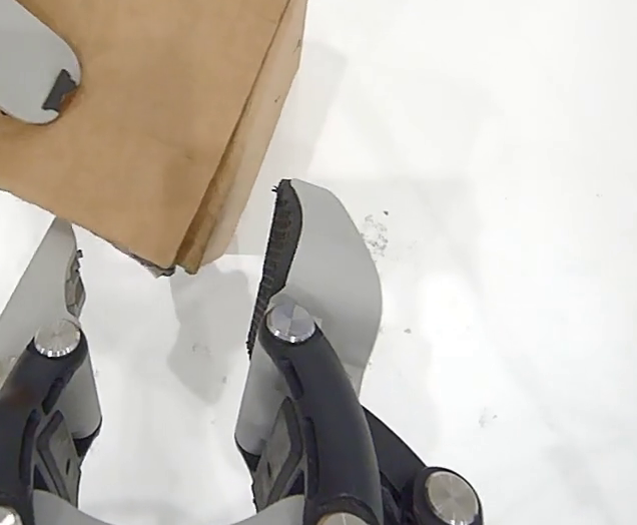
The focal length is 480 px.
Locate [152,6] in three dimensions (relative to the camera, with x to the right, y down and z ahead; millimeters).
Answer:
(-39, -61, 103)

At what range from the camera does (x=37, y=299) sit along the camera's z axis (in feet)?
0.292

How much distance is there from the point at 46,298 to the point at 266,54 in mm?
73

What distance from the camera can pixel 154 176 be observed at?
0.105 m

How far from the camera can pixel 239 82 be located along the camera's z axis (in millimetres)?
106

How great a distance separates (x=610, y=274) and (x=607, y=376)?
35mm

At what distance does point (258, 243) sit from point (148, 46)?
3.67 inches

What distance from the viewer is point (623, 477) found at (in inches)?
7.72

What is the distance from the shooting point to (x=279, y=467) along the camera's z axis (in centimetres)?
8.0

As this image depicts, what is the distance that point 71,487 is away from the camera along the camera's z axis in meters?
0.079

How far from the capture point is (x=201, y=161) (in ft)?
0.346

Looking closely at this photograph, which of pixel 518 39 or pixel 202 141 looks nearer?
pixel 202 141

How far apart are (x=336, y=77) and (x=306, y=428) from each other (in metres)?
0.140

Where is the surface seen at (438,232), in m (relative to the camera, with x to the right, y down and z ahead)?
(0.041, -0.011, 0.186)

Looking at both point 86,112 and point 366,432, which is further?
point 86,112

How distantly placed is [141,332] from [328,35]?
0.447 ft

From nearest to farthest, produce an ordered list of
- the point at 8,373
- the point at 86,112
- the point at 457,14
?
the point at 8,373 → the point at 86,112 → the point at 457,14

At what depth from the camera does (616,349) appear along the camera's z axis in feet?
0.628

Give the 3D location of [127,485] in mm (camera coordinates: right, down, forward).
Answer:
(-78, 92, 192)

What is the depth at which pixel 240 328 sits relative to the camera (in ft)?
0.613

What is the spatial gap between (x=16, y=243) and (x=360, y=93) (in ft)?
0.500

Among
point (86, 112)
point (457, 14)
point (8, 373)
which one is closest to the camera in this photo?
point (8, 373)

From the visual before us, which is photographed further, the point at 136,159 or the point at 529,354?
the point at 529,354
